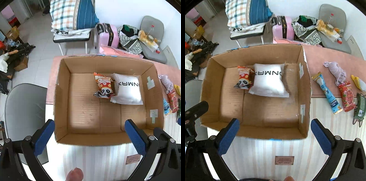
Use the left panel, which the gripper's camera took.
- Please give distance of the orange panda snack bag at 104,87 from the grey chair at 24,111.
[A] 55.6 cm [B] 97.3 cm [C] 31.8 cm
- [C]
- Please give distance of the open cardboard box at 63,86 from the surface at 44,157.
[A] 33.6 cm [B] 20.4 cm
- [A]
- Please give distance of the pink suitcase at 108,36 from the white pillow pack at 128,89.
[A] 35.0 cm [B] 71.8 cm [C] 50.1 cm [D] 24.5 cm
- [B]
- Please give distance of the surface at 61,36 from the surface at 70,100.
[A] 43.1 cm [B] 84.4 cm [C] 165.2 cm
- [B]
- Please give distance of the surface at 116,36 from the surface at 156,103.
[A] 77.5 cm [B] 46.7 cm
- [A]
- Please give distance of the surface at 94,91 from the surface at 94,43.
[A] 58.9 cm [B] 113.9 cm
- [B]
